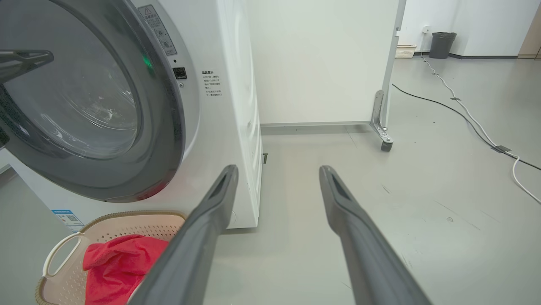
Of the washing machine door at 163,127 and the spot at pixel 297,276, the camera is farther from the spot at pixel 297,276.
The spot at pixel 247,51 sits 55 centimeters from the camera.
Of the spot at pixel 440,63 and the spot at pixel 472,218, the one farther from the camera is the spot at pixel 440,63.
The depth offset of the spot at pixel 366,87 relative to the spot at pixel 127,201 is 45 centimeters.
The spot at pixel 156,144 lies at roughly 35 centimeters from the camera.
